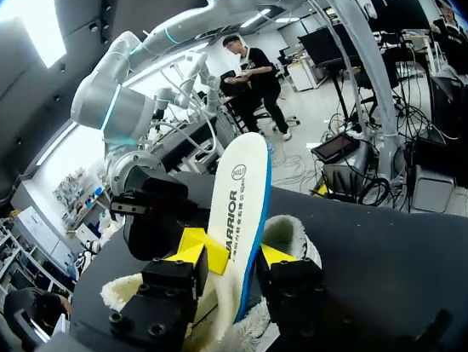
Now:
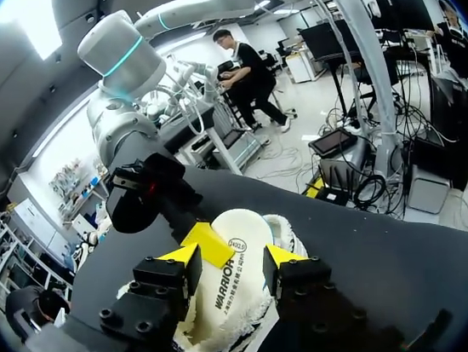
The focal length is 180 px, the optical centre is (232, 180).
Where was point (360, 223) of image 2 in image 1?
[364, 218]
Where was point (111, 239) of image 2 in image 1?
[114, 245]
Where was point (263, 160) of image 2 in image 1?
hidden
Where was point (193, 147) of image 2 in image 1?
[197, 157]
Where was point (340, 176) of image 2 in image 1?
[344, 180]
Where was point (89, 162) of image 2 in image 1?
[93, 172]
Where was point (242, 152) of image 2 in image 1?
hidden
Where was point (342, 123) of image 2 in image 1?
[344, 128]
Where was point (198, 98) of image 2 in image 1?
[201, 108]
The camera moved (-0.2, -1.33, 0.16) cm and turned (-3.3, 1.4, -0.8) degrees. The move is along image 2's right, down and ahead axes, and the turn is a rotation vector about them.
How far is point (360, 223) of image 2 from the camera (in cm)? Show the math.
Same point in image 1: (364, 218)
Lens distortion: too large to triangulate
Depth ≈ 15.8 cm
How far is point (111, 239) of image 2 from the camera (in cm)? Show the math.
Same point in image 1: (114, 245)
Lens distortion: too large to triangulate
Depth ≈ 47.6 cm
